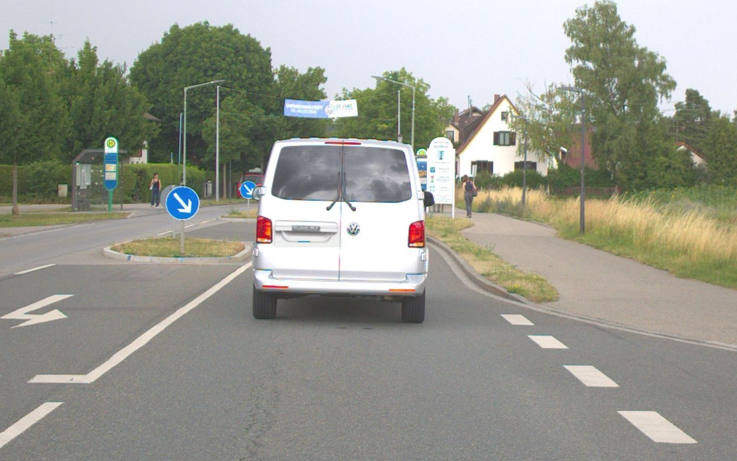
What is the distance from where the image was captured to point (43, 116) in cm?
5878

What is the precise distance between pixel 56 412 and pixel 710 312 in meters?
11.8

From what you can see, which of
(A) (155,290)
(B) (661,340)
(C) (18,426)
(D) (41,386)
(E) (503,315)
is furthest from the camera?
(A) (155,290)

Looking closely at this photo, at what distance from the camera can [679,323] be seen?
19.7m

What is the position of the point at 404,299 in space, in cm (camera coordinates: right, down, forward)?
(38, 70, 1814)

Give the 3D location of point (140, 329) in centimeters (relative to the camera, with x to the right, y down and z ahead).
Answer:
(-227, 98, 1746)

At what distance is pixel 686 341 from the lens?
1776cm

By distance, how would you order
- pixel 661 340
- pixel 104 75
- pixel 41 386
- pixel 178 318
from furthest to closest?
pixel 104 75 → pixel 178 318 → pixel 661 340 → pixel 41 386

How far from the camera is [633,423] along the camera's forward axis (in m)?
11.2

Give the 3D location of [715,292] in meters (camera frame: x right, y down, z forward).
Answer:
(5.06, 0.89, 25.42)

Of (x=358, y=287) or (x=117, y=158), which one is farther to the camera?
(x=117, y=158)

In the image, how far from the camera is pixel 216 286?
23.9 metres

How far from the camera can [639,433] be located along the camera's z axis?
10.7 metres

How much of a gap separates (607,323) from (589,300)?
326cm

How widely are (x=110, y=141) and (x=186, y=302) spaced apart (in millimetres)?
55608

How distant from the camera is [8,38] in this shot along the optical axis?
2323 inches

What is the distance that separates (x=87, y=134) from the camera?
75.0 meters

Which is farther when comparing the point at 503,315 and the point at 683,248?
the point at 683,248

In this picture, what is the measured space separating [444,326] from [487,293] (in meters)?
5.76

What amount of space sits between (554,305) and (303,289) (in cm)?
534

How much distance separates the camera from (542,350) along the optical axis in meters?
16.0

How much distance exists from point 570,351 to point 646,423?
491 centimetres

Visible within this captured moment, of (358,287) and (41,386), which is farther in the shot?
(358,287)
